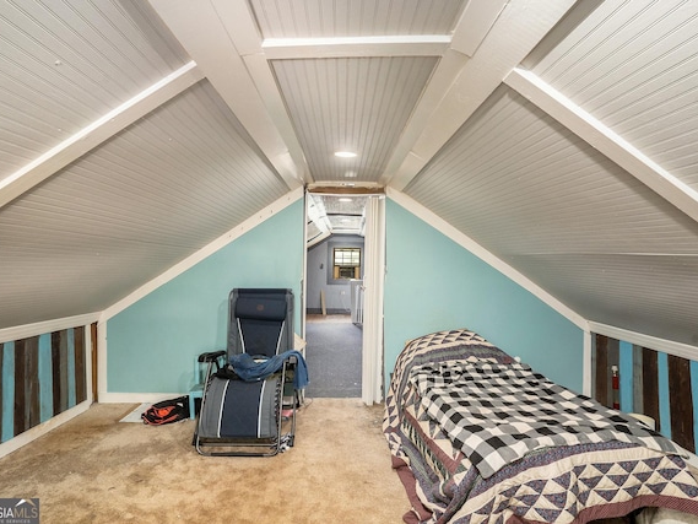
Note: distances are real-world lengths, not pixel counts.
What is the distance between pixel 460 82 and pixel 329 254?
839cm

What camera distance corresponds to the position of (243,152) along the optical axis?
2332mm

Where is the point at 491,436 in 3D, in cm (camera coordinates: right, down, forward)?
(68, 84, 178)

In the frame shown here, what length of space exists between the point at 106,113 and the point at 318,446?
2463 millimetres

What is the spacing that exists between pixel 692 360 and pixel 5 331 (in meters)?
4.73

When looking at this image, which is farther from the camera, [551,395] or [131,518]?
[551,395]

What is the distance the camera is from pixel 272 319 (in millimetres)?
3296

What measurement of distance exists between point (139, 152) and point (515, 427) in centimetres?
223

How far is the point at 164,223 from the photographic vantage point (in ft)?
8.46

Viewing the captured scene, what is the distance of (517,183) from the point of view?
82.7 inches

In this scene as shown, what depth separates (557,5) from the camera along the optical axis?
1033 millimetres

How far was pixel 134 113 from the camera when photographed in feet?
4.64

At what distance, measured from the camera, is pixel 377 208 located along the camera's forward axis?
3.80m

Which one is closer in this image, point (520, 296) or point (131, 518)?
point (131, 518)

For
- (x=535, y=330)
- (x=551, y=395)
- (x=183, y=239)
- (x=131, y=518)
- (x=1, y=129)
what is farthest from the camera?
(x=535, y=330)

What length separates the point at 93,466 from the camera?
2.46 m

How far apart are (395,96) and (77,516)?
2.72 m

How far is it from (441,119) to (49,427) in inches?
143

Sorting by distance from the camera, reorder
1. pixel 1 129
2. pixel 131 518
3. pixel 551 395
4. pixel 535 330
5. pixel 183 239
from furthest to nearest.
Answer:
pixel 535 330 > pixel 183 239 > pixel 551 395 > pixel 131 518 > pixel 1 129

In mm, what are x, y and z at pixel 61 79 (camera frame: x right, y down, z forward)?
(-870, -555, 1143)

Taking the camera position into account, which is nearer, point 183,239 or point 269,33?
point 269,33

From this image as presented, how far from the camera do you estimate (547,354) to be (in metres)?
3.70

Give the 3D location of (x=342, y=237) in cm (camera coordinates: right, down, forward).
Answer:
(-16, -65, 981)
